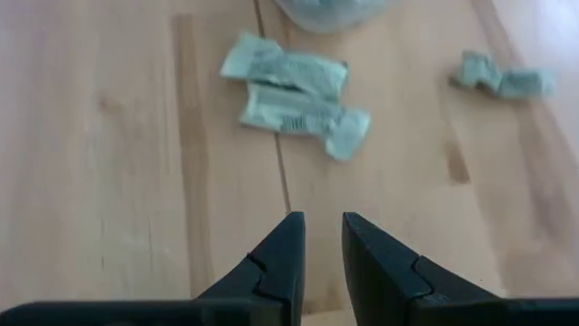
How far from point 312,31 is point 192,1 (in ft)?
0.215

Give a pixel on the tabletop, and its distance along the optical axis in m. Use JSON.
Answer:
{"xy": [86, 141], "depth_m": 0.162}

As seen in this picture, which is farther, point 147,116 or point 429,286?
point 147,116

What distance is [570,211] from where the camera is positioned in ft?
0.514

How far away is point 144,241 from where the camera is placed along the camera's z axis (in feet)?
0.487

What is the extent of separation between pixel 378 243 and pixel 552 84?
0.155 metres

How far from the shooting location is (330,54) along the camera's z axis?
0.589 feet

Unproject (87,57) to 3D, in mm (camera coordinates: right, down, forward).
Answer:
(-100, -52, 176)

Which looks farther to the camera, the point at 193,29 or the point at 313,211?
the point at 193,29

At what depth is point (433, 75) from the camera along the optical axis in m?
0.177

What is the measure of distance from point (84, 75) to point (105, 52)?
16 mm

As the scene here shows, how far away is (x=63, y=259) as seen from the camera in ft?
0.477

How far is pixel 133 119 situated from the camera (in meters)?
0.166

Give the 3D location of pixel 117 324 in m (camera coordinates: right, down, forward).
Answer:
(-0.018, 0.017, 0.036)

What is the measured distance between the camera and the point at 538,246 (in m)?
0.151

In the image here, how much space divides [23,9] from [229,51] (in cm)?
11.0

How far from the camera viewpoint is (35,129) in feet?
0.536

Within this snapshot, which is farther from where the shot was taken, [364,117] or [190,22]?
[190,22]
